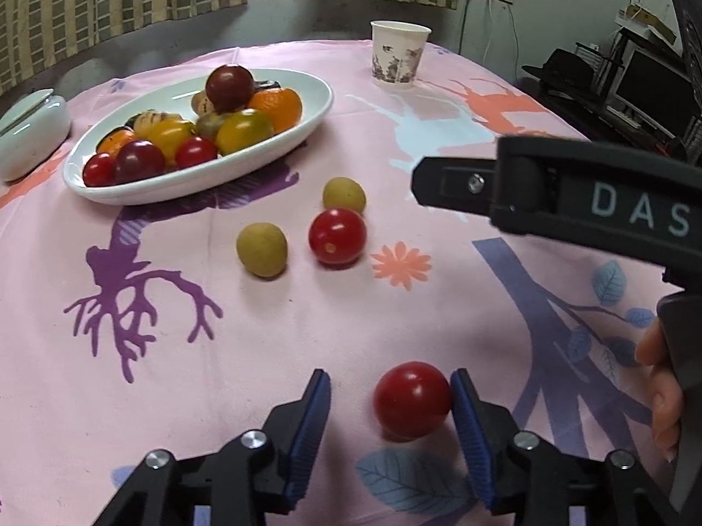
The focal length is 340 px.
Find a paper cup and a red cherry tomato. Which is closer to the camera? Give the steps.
Paper cup: pixel (400, 55), depth ≈ 31.9 cm
Red cherry tomato: pixel (413, 400), depth ≈ 11.0 cm
Compare the depths: 11.0 < 31.9
Closer to the camera: red cherry tomato
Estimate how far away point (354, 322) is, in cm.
15.6
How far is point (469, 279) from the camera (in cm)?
18.2
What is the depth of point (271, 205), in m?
0.20
